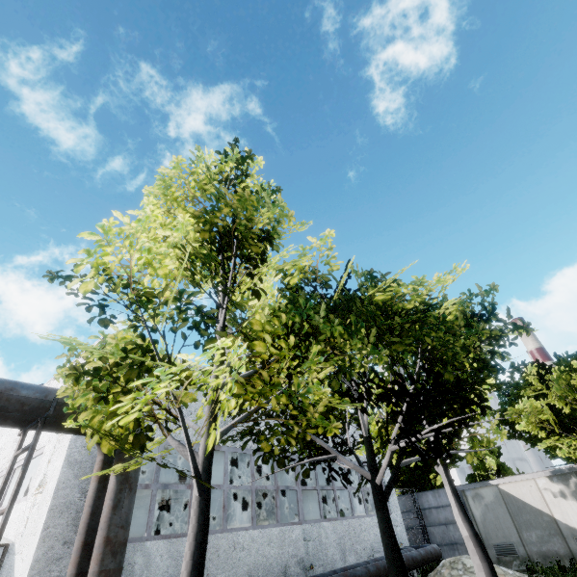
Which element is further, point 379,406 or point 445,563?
point 445,563

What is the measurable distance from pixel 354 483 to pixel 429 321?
1891 cm

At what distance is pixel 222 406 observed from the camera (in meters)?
3.64

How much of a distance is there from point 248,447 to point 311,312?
9251mm

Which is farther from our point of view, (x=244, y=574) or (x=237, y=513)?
(x=237, y=513)

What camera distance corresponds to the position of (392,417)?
7364 mm

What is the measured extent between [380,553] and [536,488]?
8156 mm

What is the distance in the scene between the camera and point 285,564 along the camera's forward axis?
439 inches

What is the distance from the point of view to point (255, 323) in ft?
17.0

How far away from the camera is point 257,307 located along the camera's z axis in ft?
22.9

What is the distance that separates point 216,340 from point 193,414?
8500mm

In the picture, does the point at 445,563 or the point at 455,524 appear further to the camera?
the point at 455,524

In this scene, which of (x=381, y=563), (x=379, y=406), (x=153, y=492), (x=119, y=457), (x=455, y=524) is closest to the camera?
(x=379, y=406)

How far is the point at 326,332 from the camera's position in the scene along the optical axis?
201 inches

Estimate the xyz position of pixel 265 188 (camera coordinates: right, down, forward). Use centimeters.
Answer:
(-56, -247, 754)

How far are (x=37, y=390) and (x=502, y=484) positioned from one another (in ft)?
66.2

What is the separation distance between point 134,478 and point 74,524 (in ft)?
7.44

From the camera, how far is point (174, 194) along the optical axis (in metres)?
6.58

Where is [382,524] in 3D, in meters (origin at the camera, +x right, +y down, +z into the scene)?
(1.94, 4.84, 6.42)

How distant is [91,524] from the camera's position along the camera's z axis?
22.2 ft

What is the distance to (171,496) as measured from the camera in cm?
3206

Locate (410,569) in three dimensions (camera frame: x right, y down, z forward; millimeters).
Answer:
(5106, 11692, 13055)

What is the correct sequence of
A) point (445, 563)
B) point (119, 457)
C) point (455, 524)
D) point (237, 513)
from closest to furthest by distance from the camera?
point (119, 457) → point (445, 563) → point (455, 524) → point (237, 513)
